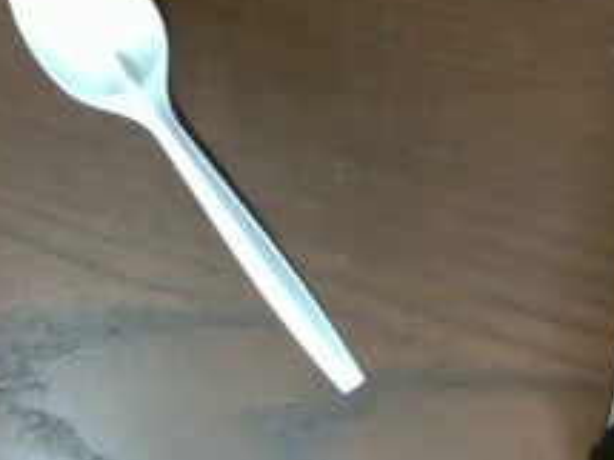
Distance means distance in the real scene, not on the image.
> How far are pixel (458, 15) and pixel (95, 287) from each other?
Roughly 0.136 meters.
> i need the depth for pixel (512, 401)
Maybe 0.296 meters.
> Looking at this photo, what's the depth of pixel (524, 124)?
Close to 0.288 meters.
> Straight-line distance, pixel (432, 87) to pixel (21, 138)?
About 0.124 meters, straight-line.
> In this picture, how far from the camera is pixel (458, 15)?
Maybe 0.282 meters.
